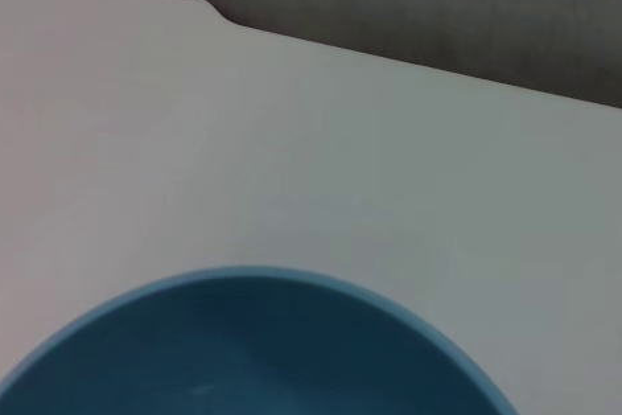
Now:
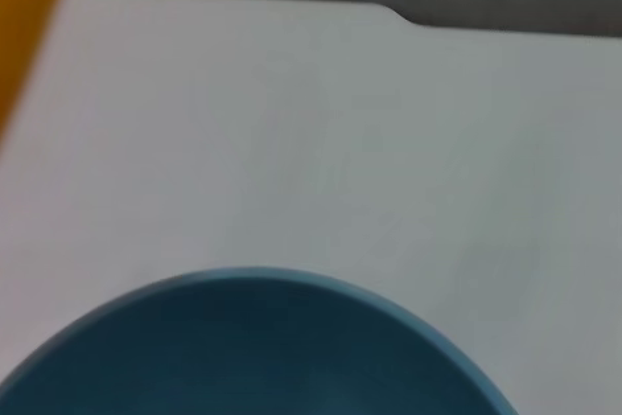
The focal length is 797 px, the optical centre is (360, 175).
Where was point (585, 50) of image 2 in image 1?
[376, 69]
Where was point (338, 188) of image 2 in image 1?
[129, 168]
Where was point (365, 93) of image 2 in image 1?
[171, 80]
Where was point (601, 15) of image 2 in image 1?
[397, 39]
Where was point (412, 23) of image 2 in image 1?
[230, 19]
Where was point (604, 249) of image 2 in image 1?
[355, 247]
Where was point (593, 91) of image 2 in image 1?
[376, 107]
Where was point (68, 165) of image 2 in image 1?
out of view
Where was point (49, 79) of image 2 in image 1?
out of view
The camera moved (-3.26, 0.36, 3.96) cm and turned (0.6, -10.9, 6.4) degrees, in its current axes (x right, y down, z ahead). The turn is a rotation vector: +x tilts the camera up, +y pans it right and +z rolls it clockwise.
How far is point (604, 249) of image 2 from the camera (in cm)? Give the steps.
Same point in image 1: (355, 247)
Lens distortion: small
With the camera's turn undone = (355, 247) rotated by (-0.6, 10.9, -6.4) degrees = (517, 248)
Parallax in x = 517 - 604 = -87 px
Pixels from centre = 517 - 360 = 157 px
Depth = (focal length · move right - pixels from centre · move ahead) / parallax = (797 · (-3.26) - 157 · 3.96) / (-87) = (-2598.22 - 621.72) / (-87) = -3219.94 / (-87) = 37.0 cm
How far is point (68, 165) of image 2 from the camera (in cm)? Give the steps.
Same point in image 1: out of view, so can't triangulate
Estimated depth ≈ 55.3 cm
